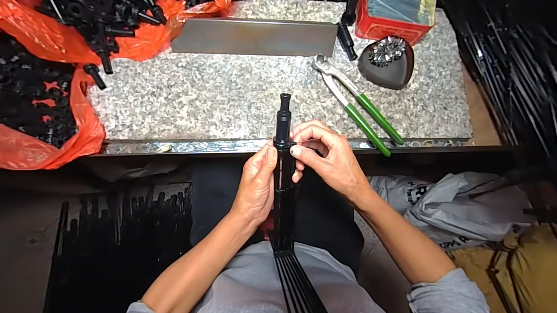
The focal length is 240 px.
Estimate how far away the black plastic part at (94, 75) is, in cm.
36.3
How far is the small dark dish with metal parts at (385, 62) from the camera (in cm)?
41.2
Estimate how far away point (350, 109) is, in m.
0.390
